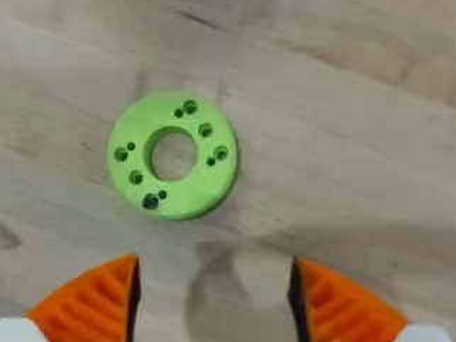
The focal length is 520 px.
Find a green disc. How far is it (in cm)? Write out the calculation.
Location: (167, 113)
Edge pixels: (109, 155), (237, 155)
Apparent size = 237 - 109 = 128 px
Actual size ≈ 8.9 cm
Distance = focal length · actual size / apparent size = 520 · 8.9 / 128 = 36.2 cm
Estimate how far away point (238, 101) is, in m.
0.371
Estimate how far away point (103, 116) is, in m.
0.380
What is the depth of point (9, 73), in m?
0.386
